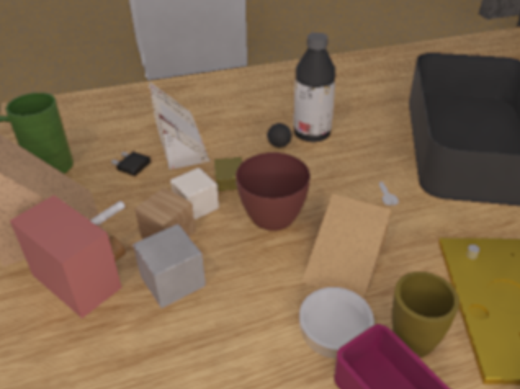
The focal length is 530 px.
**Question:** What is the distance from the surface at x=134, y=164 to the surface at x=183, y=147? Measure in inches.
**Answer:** 2.9 in

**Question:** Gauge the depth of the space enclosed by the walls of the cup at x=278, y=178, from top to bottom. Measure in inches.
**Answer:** 2.6 in

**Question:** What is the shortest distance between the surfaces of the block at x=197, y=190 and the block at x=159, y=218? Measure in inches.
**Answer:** 0.3 in

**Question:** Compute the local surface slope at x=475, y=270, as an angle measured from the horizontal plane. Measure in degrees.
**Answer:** 0 degrees

